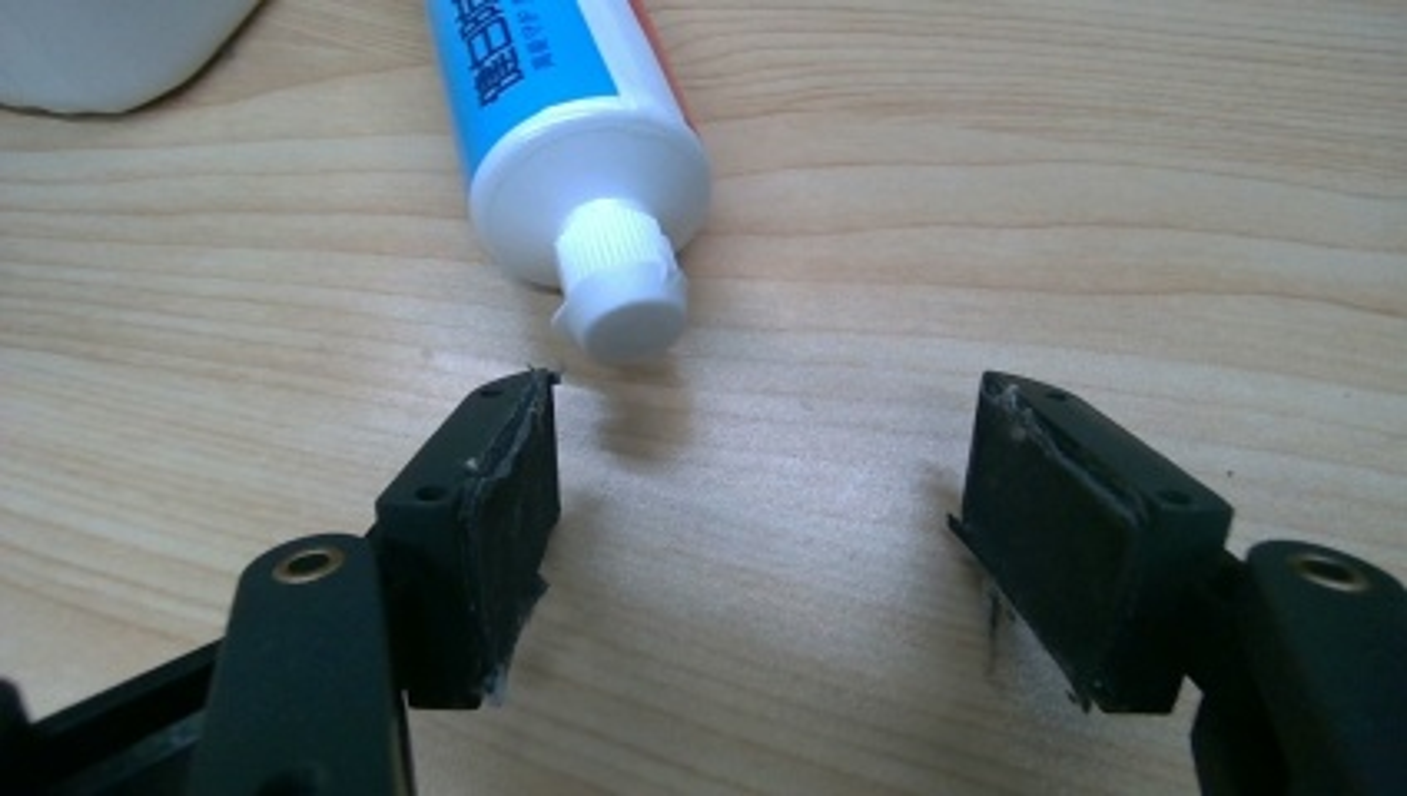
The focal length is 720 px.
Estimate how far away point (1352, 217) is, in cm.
13.3
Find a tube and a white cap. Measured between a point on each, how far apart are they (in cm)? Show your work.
Tube: at (555, 114), depth: about 9.6 cm
White cap: at (615, 290), depth: about 9.4 cm
Offset in the image plane: about 2.5 cm
Depth offset = 9.6 - 9.4 = 0.2 cm
Distance = sqrt(offset in the image plane^2 + depth offset^2) = sqrt(2.5^2 + 0.2^2) = 2.5 cm
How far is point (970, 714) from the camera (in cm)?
9.5
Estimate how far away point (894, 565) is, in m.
0.105
